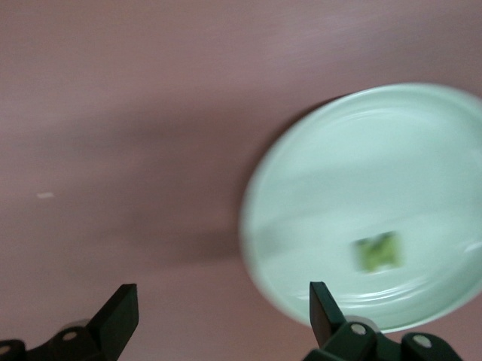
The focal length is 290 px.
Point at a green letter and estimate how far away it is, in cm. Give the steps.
Location: (379, 253)
Opposite edges: (357, 258), (400, 247)
Size in the image = sqrt((400 - 357)**2 + (258 - 247)**2) = 44 px
Actual size ~ 3.6 cm
Distance = focal length * actual size / size in the image = 290 * 3.6 / 44 = 23.7 cm
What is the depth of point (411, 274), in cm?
24.3
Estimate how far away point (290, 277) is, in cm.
23.9
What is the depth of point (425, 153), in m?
0.21
